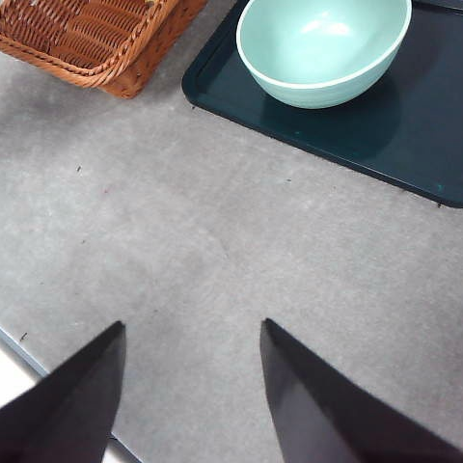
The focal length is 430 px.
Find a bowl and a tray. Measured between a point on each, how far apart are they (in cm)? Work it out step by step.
Bowl: at (323, 49), depth ≈ 36.6 cm
Tray: at (424, 135), depth ≈ 31.2 cm
Difference across the image ≈ 10.1 cm
Depth difference = 36.6 - 31.2 = 5.4 cm
Straight-line distance = √(difference across the image² + depth difference²) = √(10.1² + 5.4²) = 11.5 cm
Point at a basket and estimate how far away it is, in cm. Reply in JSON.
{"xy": [92, 40], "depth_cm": 46.6}
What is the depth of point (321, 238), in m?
0.311
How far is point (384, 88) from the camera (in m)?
0.339
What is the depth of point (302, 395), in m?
0.087
